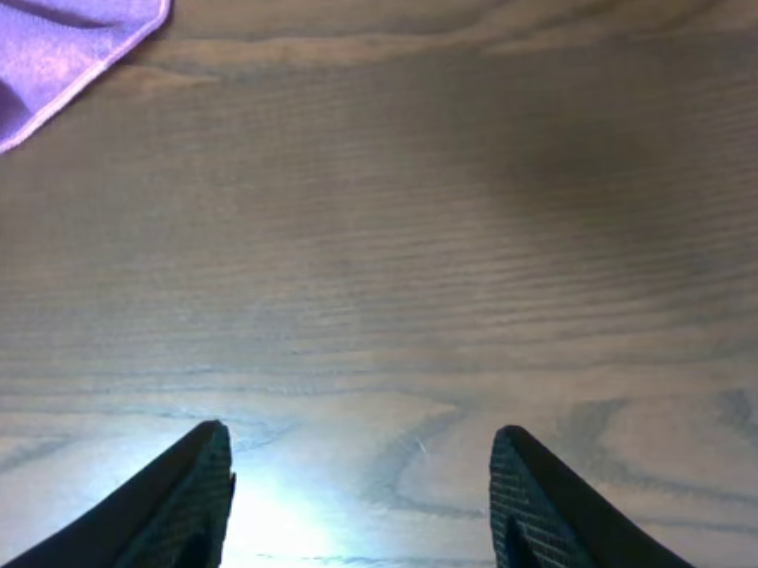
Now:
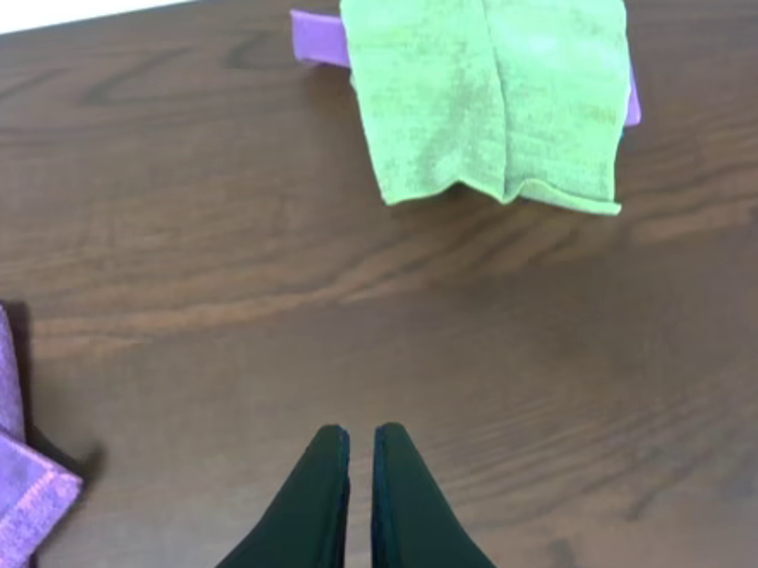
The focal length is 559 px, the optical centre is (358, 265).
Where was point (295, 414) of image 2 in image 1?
[411, 197]
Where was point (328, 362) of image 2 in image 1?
[459, 134]
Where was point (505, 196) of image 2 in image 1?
out of view
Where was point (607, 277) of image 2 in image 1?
out of view
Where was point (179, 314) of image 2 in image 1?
[257, 48]
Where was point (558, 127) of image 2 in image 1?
out of view
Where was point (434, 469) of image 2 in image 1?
[588, 286]
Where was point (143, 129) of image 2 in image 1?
out of view
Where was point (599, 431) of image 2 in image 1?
out of view
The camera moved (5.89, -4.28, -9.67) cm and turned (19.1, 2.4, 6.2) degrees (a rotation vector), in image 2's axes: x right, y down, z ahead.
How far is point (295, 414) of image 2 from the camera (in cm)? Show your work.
Same point in image 1: (411, 197)
Lens distortion: small
Without the rotation = (411, 197) rotated by (-19.1, -2.4, -6.2) degrees = (390, 381)
Parallax in x = 390 - 295 = 95 px
Pixels from centre = 390 - 358 = 32 px
Depth = (focal length * move right - pixels from centre * move ahead) / parallax = (559 * 5.89 - 32 * (-9.67)) / 95 = (3292.51 - (-309.44)) / 95 = 3601.95 / 95 = 37.9 cm
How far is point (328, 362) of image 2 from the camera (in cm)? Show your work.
Same point in image 1: (459, 134)
Lens distortion: small
Without the rotation = (459, 134) rotated by (-19.1, -2.4, -6.2) degrees = (428, 314)
Parallax in x = 428 - 328 = 100 px
Pixels from centre = 428 - 358 = 70 px
Depth = (focal length * move right - pixels from centre * move ahead) / parallax = (559 * 5.89 - 70 * (-9.67)) / 100 = (3292.51 - (-676.9)) / 100 = 3969.41 / 100 = 39.7 cm
